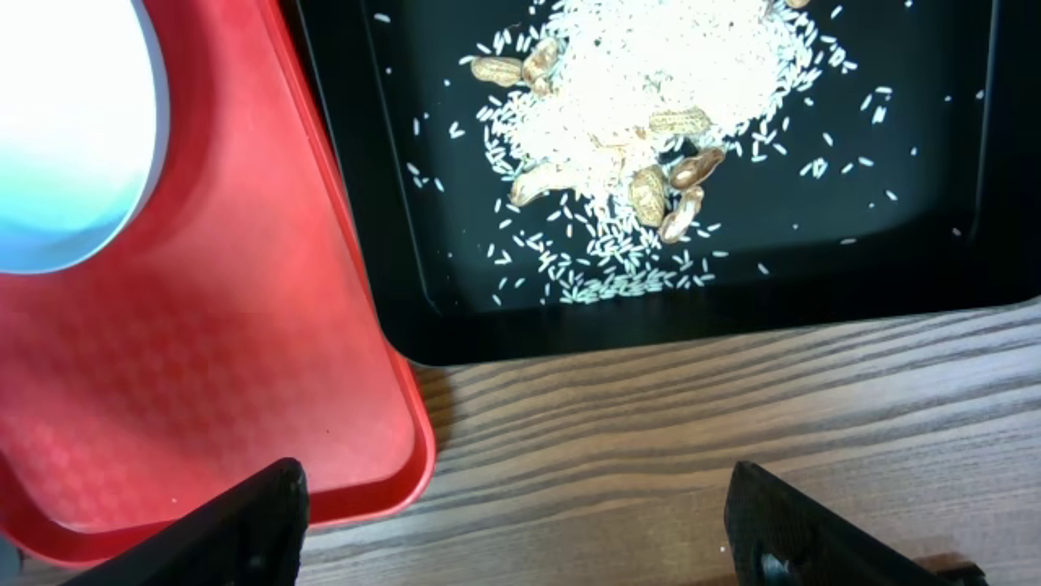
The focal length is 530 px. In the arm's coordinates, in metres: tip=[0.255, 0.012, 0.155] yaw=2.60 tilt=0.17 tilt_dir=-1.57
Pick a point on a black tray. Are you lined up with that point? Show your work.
Black tray: at (945, 48)
Spot straight below the gripper: (548, 271)
Offset right in the picture ≈ 0.154 m
Offset up in the picture ≈ 0.097 m
Picture right, in the arm's axes = (cos(yaw), sin(yaw)) = (cos(2.60), sin(2.60)) = (-0.857, 0.516)
Picture up, in the arm's axes = (-sin(yaw), cos(yaw)) = (-0.516, -0.857)
Move = offset right * picture right + offset up * picture up = 0.154 * (-0.857, 0.516) + 0.097 * (-0.516, -0.857) = (-0.182, -0.004) m
Goal = tip + move = (0.255, 0.012) + (-0.182, -0.004) = (0.073, 0.008) m
Length of the move = sqrt((-0.182)^2 + (-0.004)^2) = 0.182 m
Lined up (within 0.02 m)? 0.182 >= 0.02, so no
